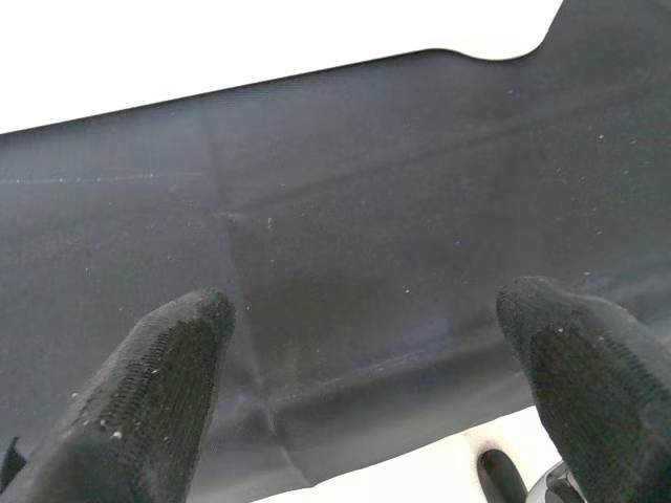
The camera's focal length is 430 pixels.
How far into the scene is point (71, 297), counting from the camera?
Around 0.20 m
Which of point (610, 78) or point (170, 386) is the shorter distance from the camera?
Point (170, 386)
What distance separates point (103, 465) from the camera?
Around 0.06 m
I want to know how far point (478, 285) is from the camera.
Around 0.21 m
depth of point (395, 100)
Around 0.23 m
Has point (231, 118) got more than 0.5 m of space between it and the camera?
No
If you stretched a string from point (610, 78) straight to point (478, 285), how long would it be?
Around 0.15 m
